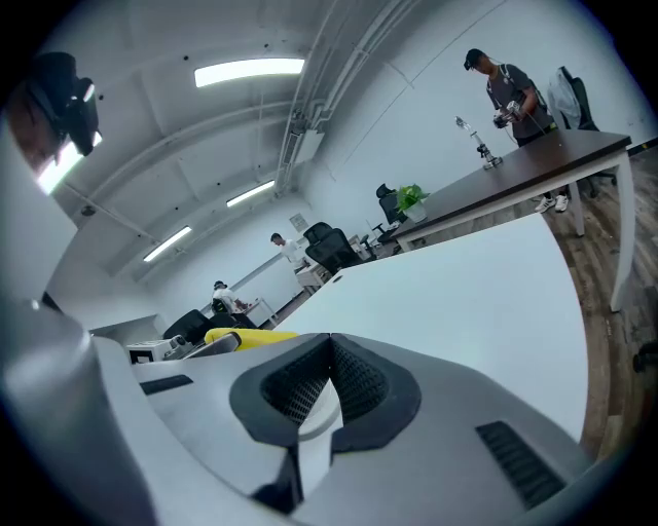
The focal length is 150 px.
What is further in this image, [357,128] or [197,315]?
[357,128]

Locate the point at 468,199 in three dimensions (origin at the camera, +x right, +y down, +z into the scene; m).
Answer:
(0.618, -0.254, 0.536)

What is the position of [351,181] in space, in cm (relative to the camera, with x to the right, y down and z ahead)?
(47.3, -167.4, 324.6)

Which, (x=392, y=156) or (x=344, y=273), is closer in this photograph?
(x=344, y=273)

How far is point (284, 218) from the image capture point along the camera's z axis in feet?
15.734

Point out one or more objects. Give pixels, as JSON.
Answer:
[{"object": "corn cob", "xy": [249, 336]}]

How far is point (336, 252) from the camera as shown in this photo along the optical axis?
1.580 m

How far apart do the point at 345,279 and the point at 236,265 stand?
4.246m

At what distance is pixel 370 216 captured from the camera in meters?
3.438

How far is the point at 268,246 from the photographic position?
4466 millimetres

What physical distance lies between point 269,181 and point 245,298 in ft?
10.317

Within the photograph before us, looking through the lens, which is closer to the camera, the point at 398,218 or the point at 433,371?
the point at 433,371

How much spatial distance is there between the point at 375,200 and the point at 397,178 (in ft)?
2.353

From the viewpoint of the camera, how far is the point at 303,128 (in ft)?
8.403

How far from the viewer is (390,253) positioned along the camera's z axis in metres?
2.746

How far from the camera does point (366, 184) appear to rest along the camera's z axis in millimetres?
3003

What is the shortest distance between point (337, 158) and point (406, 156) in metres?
1.581

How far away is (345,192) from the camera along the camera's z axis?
357.5cm
